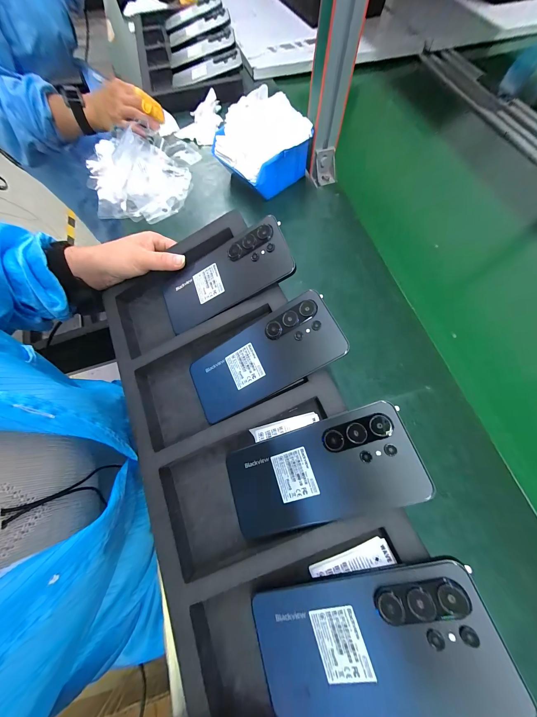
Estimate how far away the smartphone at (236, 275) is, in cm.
27.2
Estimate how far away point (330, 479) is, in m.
0.20
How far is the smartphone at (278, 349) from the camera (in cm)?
24.1
